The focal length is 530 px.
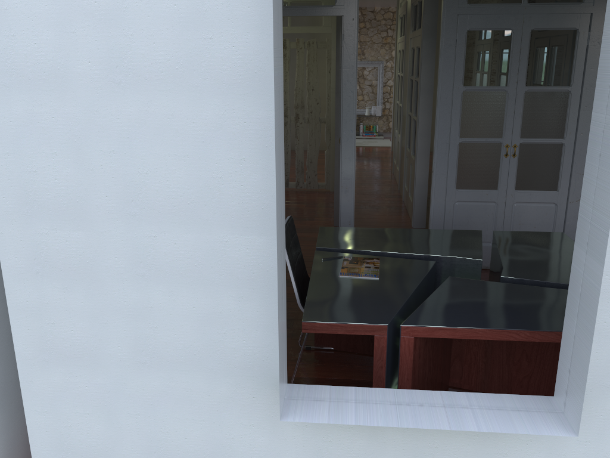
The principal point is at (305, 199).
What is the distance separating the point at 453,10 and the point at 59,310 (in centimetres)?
364

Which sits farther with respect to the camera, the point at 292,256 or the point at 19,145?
the point at 292,256

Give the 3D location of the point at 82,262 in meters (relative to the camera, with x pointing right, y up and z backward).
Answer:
(-0.79, -0.23, -1.88)

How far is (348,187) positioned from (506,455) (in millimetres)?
2945

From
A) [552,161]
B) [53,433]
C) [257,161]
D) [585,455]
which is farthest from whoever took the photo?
[552,161]

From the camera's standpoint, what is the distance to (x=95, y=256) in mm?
1872

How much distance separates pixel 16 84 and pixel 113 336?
940 mm

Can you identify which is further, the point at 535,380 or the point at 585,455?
the point at 535,380

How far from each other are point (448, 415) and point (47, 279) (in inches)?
58.4

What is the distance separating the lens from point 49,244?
73.9 inches

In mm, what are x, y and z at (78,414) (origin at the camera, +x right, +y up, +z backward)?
(-881, -834, -2051)

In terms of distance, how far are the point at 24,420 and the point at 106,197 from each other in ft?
4.52

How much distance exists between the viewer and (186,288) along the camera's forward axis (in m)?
1.87

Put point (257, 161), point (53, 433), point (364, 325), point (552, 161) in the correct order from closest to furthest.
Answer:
point (257, 161) → point (53, 433) → point (364, 325) → point (552, 161)

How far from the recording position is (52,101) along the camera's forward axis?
1.74m

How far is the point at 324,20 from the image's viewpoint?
23.0 feet

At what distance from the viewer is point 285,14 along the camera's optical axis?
434 cm

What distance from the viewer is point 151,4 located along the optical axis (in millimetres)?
1635

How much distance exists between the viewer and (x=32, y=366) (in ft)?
6.61

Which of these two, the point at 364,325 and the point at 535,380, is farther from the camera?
the point at 535,380

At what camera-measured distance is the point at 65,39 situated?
1.69 metres

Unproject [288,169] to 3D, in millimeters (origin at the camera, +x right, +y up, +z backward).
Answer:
(-245, 439, -7616)

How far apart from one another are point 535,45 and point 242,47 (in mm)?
3418
